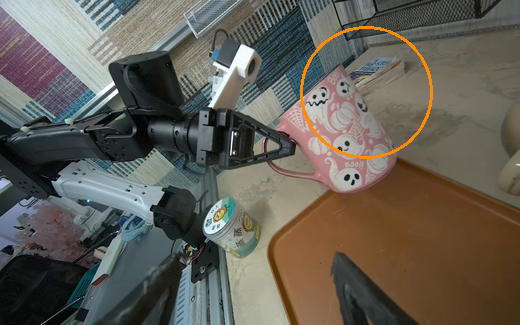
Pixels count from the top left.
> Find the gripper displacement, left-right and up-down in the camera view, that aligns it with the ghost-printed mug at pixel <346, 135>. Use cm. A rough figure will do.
Right 9 cm / up 3 cm
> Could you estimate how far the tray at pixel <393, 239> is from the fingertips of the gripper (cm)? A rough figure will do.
23 cm
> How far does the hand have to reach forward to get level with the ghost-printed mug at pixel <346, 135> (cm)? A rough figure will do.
11 cm
